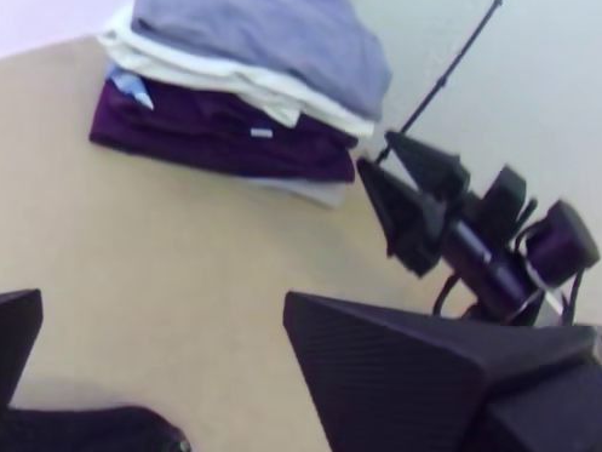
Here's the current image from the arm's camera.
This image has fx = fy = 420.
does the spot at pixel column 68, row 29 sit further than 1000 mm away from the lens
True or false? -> False.
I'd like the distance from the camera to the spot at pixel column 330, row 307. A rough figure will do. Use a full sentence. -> The camera is separated from the spot at pixel column 330, row 307 by 93 mm.
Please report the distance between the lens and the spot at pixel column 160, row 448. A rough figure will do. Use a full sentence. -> Relative to the camera, the spot at pixel column 160, row 448 sits at a depth of 267 mm.
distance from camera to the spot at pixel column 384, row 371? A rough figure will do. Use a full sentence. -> The distance from the camera to the spot at pixel column 384, row 371 comes out to 75 mm.
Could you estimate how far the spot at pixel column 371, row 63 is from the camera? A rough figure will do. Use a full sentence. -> By my estimate, the spot at pixel column 371, row 63 is 476 mm from the camera.
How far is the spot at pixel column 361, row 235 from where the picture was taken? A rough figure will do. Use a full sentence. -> The camera is separated from the spot at pixel column 361, row 235 by 553 mm.
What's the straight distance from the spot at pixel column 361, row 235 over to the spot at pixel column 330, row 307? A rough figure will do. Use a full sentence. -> Between the spot at pixel column 361, row 235 and the spot at pixel column 330, row 307, the distance is 466 mm.
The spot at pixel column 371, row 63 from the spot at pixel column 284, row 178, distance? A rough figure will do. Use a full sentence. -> The segment joining the spot at pixel column 371, row 63 and the spot at pixel column 284, row 178 has a length of 178 mm.
